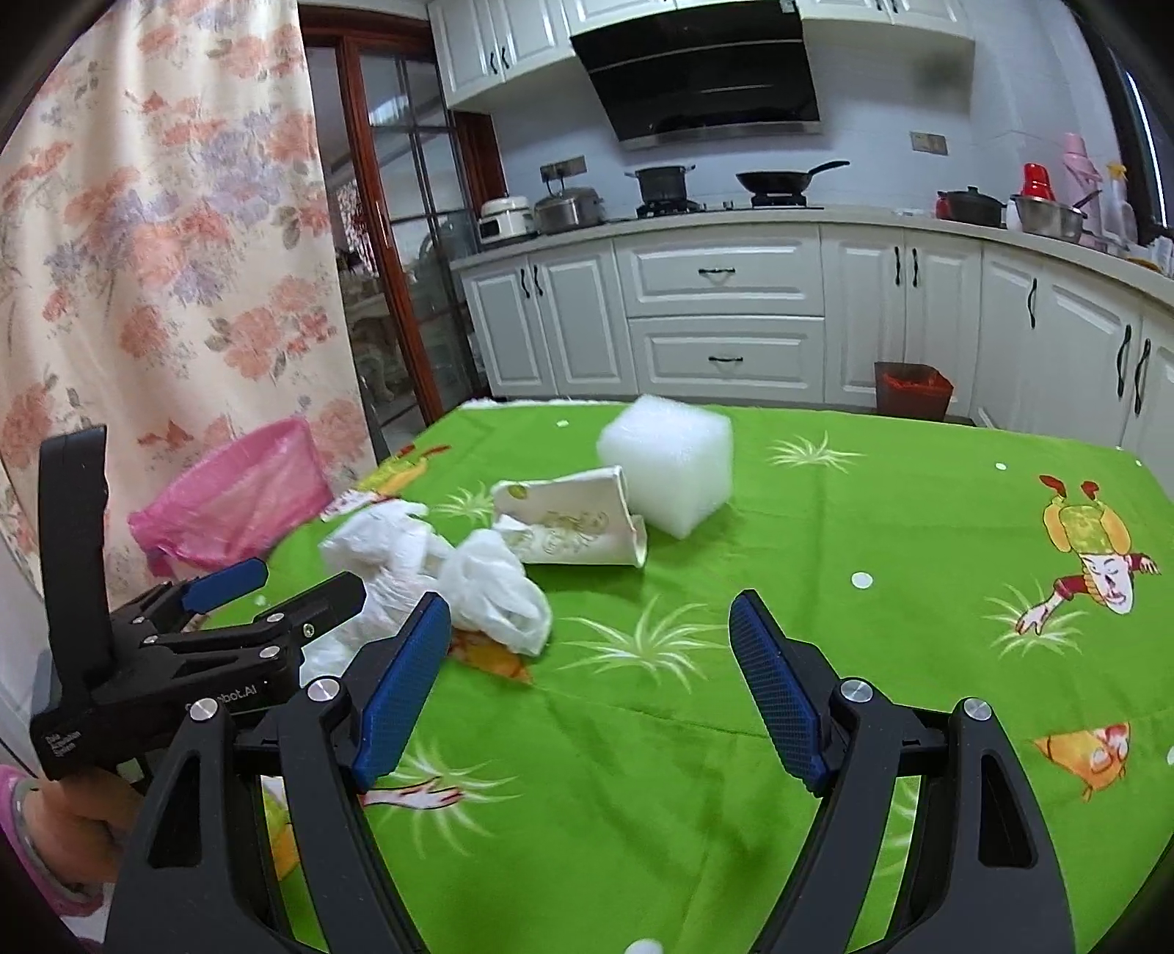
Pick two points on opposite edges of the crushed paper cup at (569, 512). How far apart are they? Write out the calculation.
Physical size ≈ 4.8 cm
Edge pixels: (568, 474), (571, 565)
Apparent size = √((571 - 568)² + (565 - 474)²) = 91 px
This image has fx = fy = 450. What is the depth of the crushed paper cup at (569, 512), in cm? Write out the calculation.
Depth = focal length · physical size / apparent size = 450 · 4.8 / 91 = 23.7 cm
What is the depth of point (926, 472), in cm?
25.9
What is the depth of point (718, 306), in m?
1.46
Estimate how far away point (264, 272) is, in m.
0.51
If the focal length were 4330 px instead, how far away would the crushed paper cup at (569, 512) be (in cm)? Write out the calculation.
Depth = focal length · physical size / apparent size = 4330 · 4.8 / 91 = 228.4 cm
